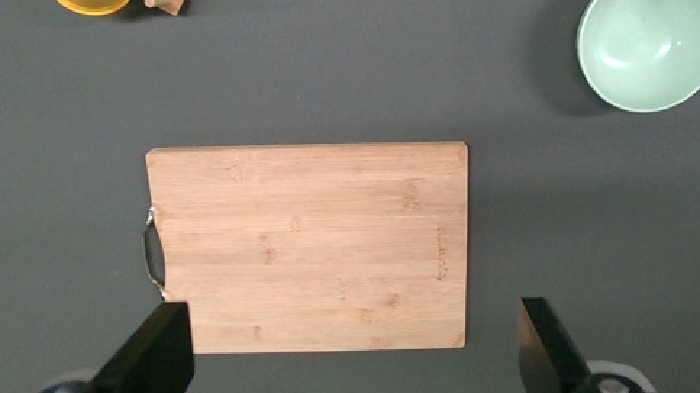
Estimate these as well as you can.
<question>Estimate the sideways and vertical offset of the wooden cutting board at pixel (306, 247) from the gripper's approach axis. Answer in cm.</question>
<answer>Left 8.3 cm, down 10.8 cm</answer>
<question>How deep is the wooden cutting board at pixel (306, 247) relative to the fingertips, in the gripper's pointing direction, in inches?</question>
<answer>16.9 in</answer>
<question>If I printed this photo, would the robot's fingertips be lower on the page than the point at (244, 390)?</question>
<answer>No</answer>
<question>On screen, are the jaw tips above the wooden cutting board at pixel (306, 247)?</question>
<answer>No</answer>
